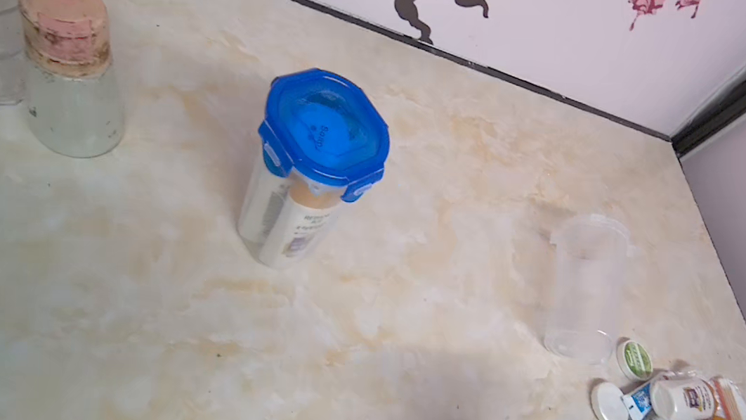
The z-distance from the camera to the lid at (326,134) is 306 millimeters.
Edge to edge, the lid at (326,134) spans 83 millimeters.
